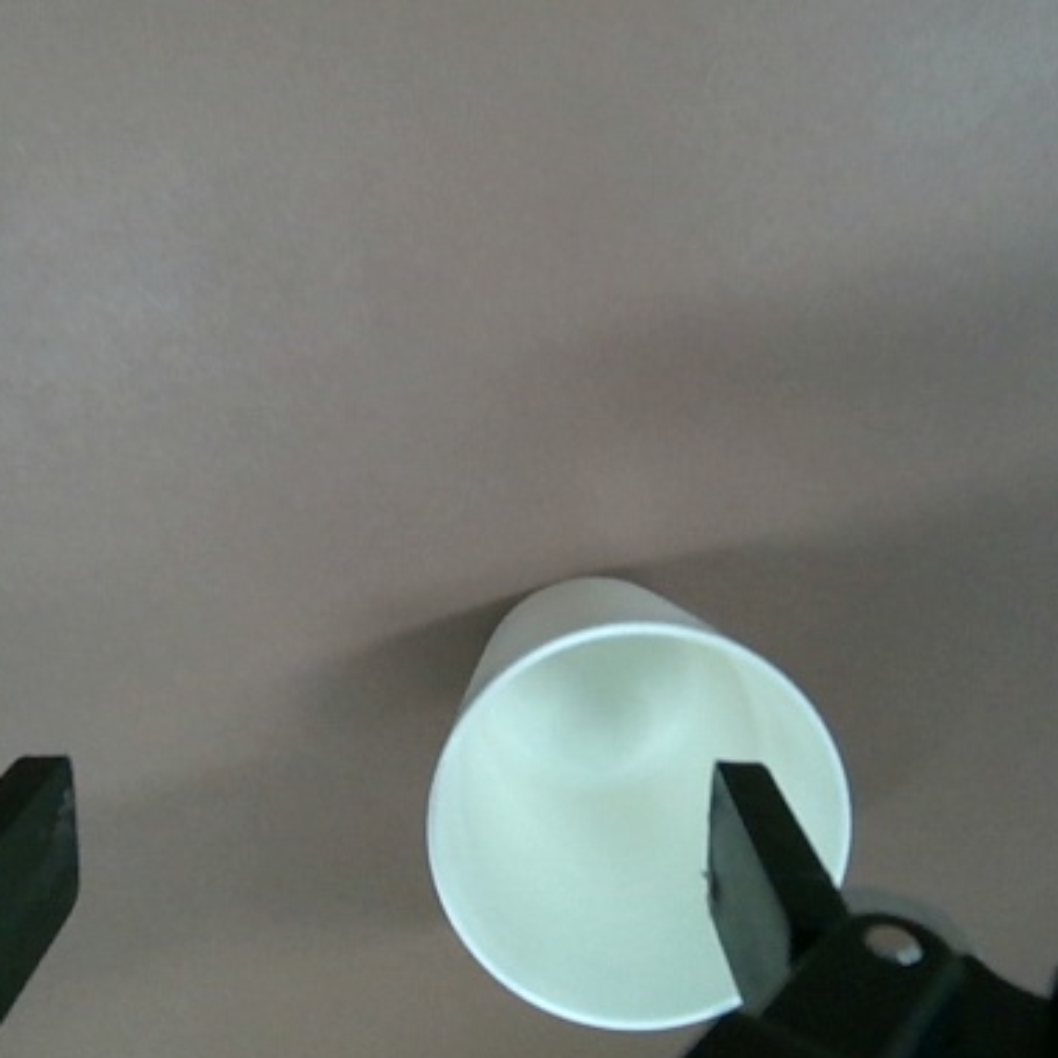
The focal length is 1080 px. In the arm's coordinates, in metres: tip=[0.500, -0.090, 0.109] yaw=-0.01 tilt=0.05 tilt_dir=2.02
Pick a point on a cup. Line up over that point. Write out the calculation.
Cup: at (608, 700)
Going straight down, the gripper lands at: (431, 636)
Error right in the picture ≈ 0.045 m
Error up in the picture ≈ -0.018 m
Picture right, in the arm's axes = (cos(yaw), sin(yaw)) = (cos(-0.01), sin(-0.01)) = (1.000, -0.010)
Picture up, in the arm's axes = (-sin(yaw), cos(yaw)) = (0.010, 1.000)
Move = error right * picture right + error up * picture up = 0.045 * (1.000, -0.010) + (-0.018) * (0.010, 1.000) = (0.045, -0.018) m
Goal = tip + move = (0.500, -0.090) + (0.045, -0.018) = (0.545, -0.108) m
Length of the move = sqrt(0.045^2 + (-0.018)^2) = 0.048 m
Lined up before moving (within 0.02 m)? 0.048 >= 0.02, so no
